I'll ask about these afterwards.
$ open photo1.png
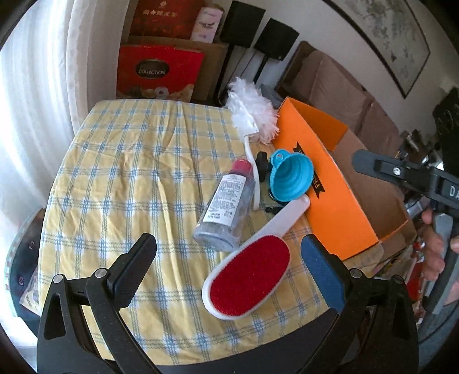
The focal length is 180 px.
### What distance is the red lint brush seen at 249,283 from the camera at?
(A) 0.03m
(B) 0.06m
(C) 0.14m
(C)

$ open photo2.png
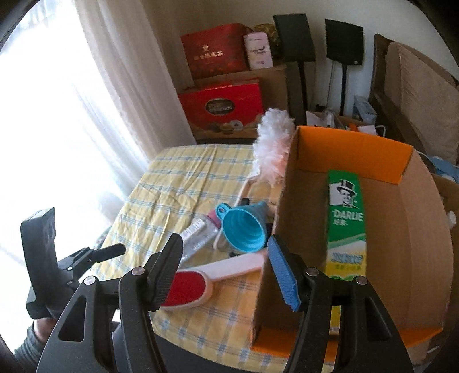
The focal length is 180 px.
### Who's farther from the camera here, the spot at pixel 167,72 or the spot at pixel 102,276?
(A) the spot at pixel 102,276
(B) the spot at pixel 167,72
(B)

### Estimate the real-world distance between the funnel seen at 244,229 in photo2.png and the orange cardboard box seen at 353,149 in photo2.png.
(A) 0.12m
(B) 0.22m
(B)

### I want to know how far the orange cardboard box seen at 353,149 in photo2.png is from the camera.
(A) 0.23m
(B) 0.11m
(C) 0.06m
(A)

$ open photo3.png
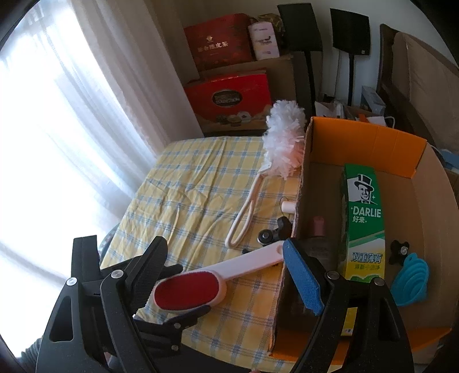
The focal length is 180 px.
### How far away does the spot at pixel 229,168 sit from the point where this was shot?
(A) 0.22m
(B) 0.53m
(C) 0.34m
(C)

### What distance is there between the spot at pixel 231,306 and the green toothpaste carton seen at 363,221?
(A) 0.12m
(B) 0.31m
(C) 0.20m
(C)

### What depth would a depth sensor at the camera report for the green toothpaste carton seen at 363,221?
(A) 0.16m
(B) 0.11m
(A)

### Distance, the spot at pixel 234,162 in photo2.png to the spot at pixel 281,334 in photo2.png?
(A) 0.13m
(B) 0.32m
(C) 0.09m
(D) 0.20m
(B)

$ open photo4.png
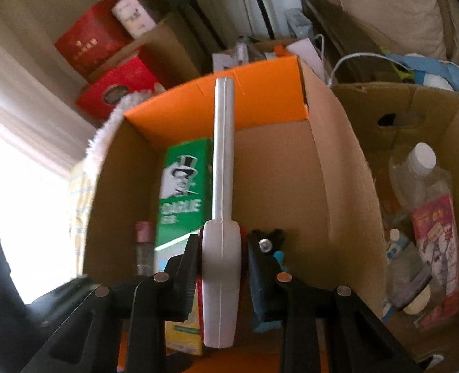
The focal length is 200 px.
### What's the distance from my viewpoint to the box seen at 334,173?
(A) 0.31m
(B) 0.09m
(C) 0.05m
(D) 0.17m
(D)

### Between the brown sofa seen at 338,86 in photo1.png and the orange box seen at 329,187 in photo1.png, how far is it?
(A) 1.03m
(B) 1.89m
(A)

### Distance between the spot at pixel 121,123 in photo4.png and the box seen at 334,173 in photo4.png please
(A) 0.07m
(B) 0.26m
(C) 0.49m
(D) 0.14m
(B)

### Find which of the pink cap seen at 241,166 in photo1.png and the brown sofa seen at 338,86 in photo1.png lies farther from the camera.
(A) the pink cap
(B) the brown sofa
(B)

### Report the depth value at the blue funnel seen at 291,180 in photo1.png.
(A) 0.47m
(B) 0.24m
(B)

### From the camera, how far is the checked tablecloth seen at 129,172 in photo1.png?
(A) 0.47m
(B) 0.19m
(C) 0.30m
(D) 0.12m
(B)

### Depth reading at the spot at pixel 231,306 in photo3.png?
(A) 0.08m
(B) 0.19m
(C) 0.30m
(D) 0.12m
(B)

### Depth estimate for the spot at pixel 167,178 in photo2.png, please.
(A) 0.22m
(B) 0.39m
(B)

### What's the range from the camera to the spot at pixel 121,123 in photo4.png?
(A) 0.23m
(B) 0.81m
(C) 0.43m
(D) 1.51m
(A)

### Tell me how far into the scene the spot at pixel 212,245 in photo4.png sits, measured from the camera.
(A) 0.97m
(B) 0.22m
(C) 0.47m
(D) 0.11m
(D)

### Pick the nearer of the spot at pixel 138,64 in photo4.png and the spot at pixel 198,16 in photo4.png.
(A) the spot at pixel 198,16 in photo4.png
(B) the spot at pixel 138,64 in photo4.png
(B)

